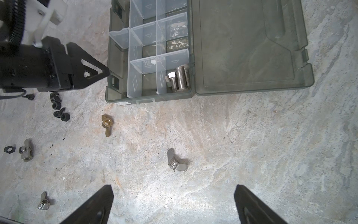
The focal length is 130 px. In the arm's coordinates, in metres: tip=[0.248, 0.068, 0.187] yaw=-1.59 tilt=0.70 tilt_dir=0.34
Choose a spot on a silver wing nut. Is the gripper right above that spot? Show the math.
Silver wing nut: at (174, 162)
Where the gripper would land: (195, 160)
Gap right in the picture ~ -0.042 m
Gap up in the picture ~ -0.003 m
Picture right, in the arm's axes = (cos(yaw), sin(yaw)) = (cos(-1.59), sin(-1.59)) = (-0.019, -1.000)
Picture up, in the arm's axes = (-sin(yaw), cos(yaw)) = (1.000, -0.019)
Move = gap right * picture right + gap up * picture up = -0.042 * (-0.019, -1.000) + (-0.003) * (1.000, -0.019) = (-0.002, 0.042) m
Goal = tip + move = (0.248, 0.068) + (-0.002, 0.042) = (0.246, 0.110) m
Length of the move = sqrt((-0.002)**2 + 0.042**2) = 0.042 m
Lined up (within 0.02 m)? 0.042 >= 0.02, so no
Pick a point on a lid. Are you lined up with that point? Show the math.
Lid: at (252, 48)
Where the gripper would land: (195, 160)
Gap right in the picture ~ 0.123 m
Gap up in the picture ~ 0.210 m
Picture right, in the arm's axes = (cos(yaw), sin(yaw)) = (cos(-1.59), sin(-1.59)) = (-0.019, -1.000)
Picture up, in the arm's axes = (-sin(yaw), cos(yaw)) = (1.000, -0.019)
Move = gap right * picture right + gap up * picture up = 0.123 * (-0.019, -1.000) + 0.210 * (1.000, -0.019) = (0.208, -0.127) m
Goal = tip + move = (0.248, 0.068) + (0.208, -0.127) = (0.456, -0.059) m
Length of the move = sqrt(0.208**2 + (-0.127)**2) = 0.244 m
Lined up (within 0.02 m)? 0.244 >= 0.02, so no
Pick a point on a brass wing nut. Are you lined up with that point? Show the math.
Brass wing nut: at (106, 125)
Where the gripper would land: (195, 160)
Gap right in the picture ~ -0.214 m
Gap up in the picture ~ 0.077 m
Picture right, in the arm's axes = (cos(yaw), sin(yaw)) = (cos(-1.59), sin(-1.59)) = (-0.019, -1.000)
Picture up, in the arm's axes = (-sin(yaw), cos(yaw)) = (1.000, -0.019)
Move = gap right * picture right + gap up * picture up = -0.214 * (-0.019, -1.000) + 0.077 * (1.000, -0.019) = (0.081, 0.213) m
Goal = tip + move = (0.248, 0.068) + (0.081, 0.213) = (0.329, 0.281) m
Length of the move = sqrt(0.081**2 + 0.213**2) = 0.228 m
Lined up (within 0.02 m)? 0.228 >= 0.02, so no
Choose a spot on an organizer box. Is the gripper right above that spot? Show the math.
Organizer box: at (151, 98)
Where the gripper would land: (195, 160)
Gap right in the picture ~ -0.080 m
Gap up in the picture ~ 0.117 m
Picture right, in the arm's axes = (cos(yaw), sin(yaw)) = (cos(-1.59), sin(-1.59)) = (-0.019, -1.000)
Picture up, in the arm's axes = (-sin(yaw), cos(yaw)) = (1.000, -0.019)
Move = gap right * picture right + gap up * picture up = -0.080 * (-0.019, -1.000) + 0.117 * (1.000, -0.019) = (0.119, 0.078) m
Goal = tip + move = (0.248, 0.068) + (0.119, 0.078) = (0.367, 0.146) m
Length of the move = sqrt(0.119**2 + 0.078**2) = 0.142 m
Lined up (within 0.02 m)? 0.142 >= 0.02, so no
